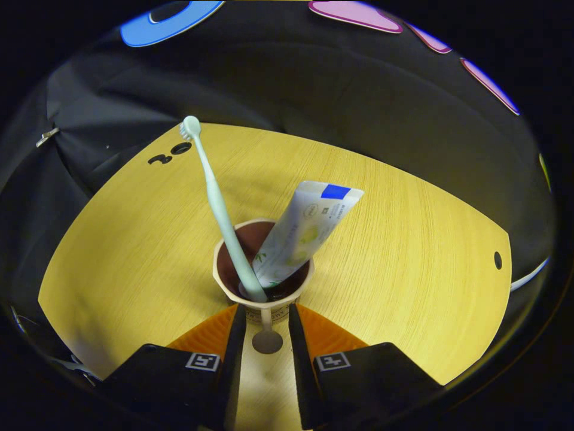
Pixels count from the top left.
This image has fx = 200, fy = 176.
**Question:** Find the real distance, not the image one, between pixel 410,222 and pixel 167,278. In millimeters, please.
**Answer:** Somewhere around 402 mm.

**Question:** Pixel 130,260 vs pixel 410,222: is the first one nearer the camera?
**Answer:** yep

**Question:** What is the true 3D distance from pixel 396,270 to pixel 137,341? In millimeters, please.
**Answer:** Close to 399 mm.

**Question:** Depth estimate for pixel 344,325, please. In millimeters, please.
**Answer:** Somewhere near 195 mm.

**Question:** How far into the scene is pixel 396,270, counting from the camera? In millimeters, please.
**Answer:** About 241 mm.

